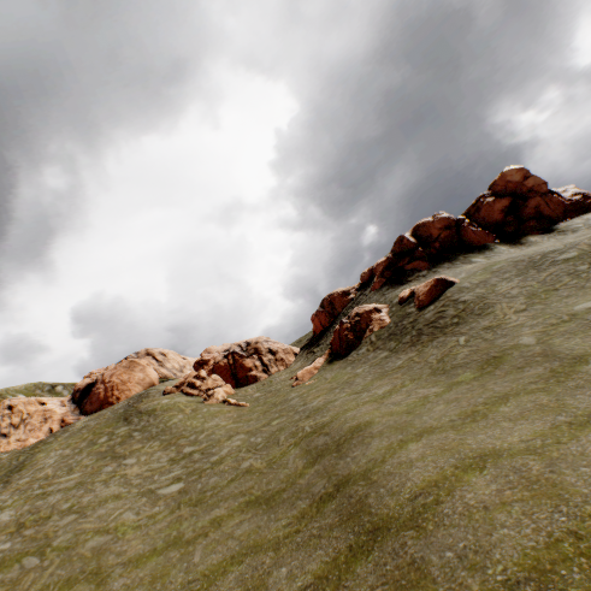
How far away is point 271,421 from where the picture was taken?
22692mm

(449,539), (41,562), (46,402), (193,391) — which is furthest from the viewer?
(46,402)

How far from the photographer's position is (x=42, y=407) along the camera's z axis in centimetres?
4473

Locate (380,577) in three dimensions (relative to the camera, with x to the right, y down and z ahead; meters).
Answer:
(1.56, 5.20, 6.66)

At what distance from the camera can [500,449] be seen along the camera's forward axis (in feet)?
28.7

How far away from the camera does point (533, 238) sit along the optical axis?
34.3 metres

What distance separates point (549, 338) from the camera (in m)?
15.2

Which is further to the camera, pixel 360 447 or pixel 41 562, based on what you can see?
pixel 41 562

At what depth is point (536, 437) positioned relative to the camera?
8884 millimetres

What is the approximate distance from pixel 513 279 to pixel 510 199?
2134 cm

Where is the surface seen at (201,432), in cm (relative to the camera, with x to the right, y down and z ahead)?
(-633, 931, 2490)

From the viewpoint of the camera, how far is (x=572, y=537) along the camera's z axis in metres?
5.60

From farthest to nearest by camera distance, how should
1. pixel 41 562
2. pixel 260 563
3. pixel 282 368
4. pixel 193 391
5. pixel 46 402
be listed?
pixel 46 402 > pixel 282 368 > pixel 193 391 > pixel 41 562 > pixel 260 563

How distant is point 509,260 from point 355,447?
19830mm

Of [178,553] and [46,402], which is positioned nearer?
[178,553]

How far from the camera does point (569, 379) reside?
459 inches

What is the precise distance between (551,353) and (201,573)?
1374 cm

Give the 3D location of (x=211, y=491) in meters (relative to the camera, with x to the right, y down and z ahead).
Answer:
(-3.68, 8.58, 15.88)

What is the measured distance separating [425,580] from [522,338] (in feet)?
42.6

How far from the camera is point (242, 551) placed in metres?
10.4

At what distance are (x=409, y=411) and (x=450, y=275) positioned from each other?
18851 mm

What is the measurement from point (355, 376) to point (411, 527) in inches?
653

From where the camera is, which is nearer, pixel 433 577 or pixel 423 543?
pixel 433 577
